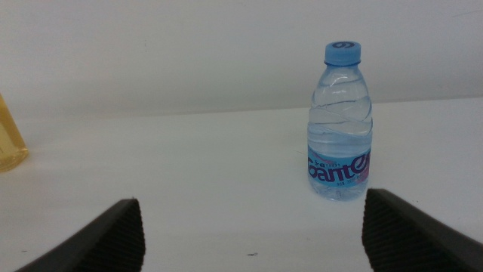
In the camera image, which side of the bottle at (339, 128), left or right, is the one farther from the gripper?

right

After a vertical cut through the gripper's center, which piece, right or left, should I keep to get rid of the blue cap at (343, 51)?

left

If the gripper moved left, as seen from its wrist camera, would that carry it toward the blue cap at (343, 51)?

no

